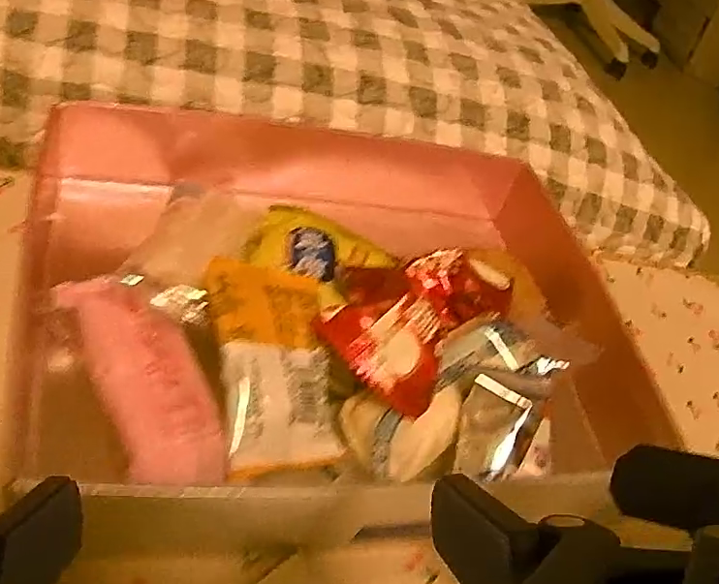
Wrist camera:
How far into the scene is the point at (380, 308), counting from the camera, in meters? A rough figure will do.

0.26 m.

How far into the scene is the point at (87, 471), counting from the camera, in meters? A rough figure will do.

0.23 m.

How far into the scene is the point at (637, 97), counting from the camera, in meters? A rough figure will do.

1.75 m.

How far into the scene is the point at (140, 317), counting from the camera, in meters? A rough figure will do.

0.25 m.

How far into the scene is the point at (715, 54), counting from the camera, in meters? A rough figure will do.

2.06 m.

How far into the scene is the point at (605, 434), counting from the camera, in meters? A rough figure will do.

0.32 m.

